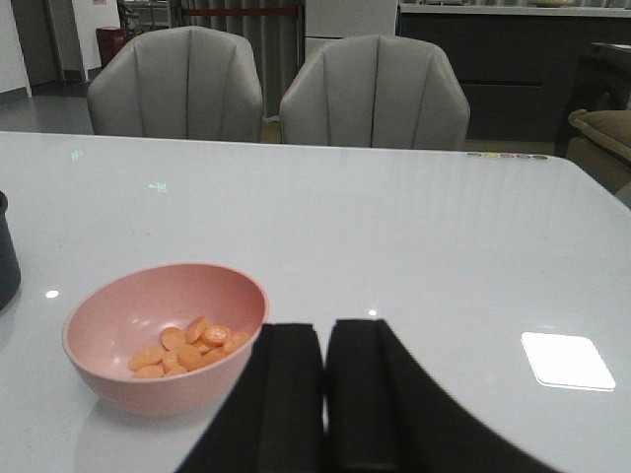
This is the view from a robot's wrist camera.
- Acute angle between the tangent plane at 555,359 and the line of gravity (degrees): 90
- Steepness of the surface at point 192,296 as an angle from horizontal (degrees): 65
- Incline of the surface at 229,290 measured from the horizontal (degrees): 72
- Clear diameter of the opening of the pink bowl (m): 0.126
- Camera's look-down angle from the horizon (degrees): 27
